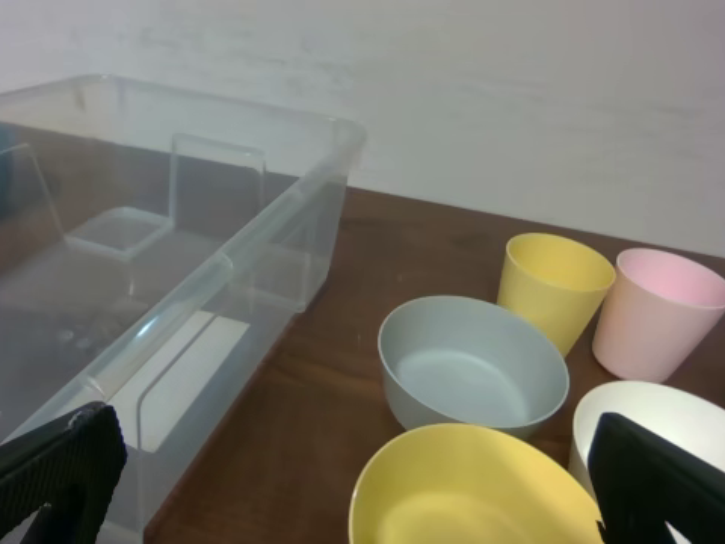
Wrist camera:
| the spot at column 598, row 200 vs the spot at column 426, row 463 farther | spot at column 598, row 200 |
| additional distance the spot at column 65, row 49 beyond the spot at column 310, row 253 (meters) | 0.24 |
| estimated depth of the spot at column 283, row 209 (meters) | 0.26 |
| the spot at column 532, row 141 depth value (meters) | 0.56 |
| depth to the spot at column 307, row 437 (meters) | 0.30 |
